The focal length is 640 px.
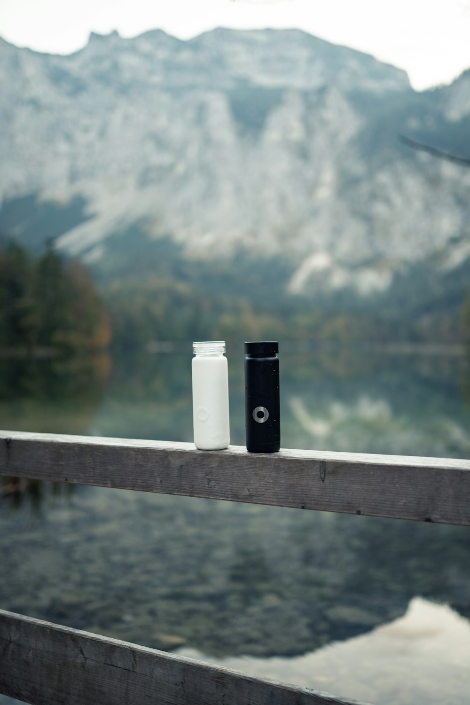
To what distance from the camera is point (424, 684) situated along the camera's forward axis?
13.0 ft

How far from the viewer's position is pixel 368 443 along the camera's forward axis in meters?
15.1

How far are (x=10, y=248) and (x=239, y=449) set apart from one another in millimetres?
50854

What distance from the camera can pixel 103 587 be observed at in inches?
224

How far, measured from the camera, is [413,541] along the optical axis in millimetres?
7516

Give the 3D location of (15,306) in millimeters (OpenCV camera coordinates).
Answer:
(-16807, -3505, 48656)

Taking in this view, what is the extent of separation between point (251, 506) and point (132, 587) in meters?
3.61

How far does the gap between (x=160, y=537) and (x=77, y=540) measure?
935 millimetres

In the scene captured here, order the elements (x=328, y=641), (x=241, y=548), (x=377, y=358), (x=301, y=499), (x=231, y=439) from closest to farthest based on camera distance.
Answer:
(x=301, y=499) < (x=328, y=641) < (x=241, y=548) < (x=231, y=439) < (x=377, y=358)

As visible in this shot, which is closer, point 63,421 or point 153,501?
point 153,501

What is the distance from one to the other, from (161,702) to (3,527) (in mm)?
6538

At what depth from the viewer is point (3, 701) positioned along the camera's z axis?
11.3ft

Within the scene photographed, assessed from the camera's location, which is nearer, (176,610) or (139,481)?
(139,481)

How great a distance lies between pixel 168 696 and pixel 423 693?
9.15 ft

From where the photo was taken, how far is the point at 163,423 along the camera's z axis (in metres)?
17.8

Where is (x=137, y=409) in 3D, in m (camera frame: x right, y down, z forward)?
(-3.22, 1.87, 21.02)

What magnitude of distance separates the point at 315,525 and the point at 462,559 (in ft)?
6.27

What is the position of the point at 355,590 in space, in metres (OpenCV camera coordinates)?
(1.09, 2.15, 5.77)

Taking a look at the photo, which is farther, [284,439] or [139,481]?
[284,439]

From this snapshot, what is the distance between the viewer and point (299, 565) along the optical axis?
6480mm

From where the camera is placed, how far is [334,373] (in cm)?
4444

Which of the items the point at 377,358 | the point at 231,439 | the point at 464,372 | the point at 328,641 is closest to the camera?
the point at 328,641

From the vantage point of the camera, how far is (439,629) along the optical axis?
4.86 meters
